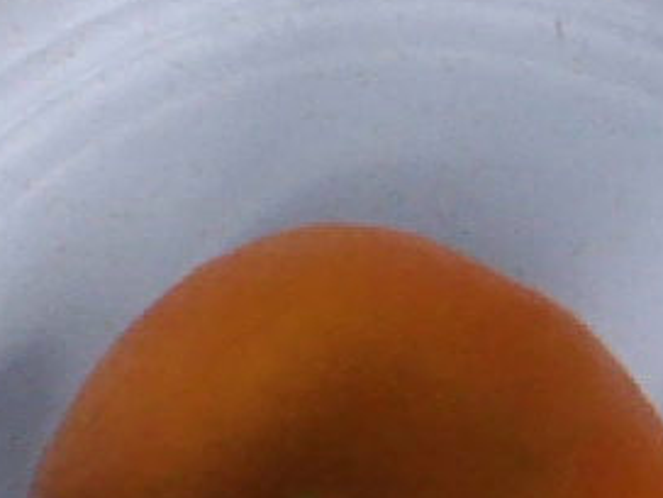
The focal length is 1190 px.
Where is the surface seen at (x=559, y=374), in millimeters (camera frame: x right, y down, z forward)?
(22, 12, 116)

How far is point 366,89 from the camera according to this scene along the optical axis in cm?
18.4

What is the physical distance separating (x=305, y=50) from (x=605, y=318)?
0.060m

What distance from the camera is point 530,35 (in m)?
0.179

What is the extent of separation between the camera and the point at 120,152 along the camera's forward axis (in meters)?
0.179

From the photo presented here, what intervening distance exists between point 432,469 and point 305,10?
0.092 metres

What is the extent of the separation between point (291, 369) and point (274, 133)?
0.076m

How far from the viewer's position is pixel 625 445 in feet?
0.380

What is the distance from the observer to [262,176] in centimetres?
18.2

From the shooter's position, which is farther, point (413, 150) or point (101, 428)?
point (413, 150)

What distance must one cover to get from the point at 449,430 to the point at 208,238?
79 mm

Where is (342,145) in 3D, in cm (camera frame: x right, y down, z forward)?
(0.2, -1.6, 18.3)

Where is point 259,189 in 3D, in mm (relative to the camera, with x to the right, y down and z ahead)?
(-11, -9, 181)

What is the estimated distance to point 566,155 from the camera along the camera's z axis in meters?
0.179

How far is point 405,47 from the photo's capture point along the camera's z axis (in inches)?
7.22

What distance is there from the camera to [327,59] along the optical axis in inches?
7.22

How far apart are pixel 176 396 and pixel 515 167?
8.3cm

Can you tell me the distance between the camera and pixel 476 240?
17.8cm

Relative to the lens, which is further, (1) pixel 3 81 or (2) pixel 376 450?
(1) pixel 3 81

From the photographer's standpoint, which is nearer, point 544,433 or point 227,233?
point 544,433

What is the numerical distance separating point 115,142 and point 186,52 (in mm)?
17
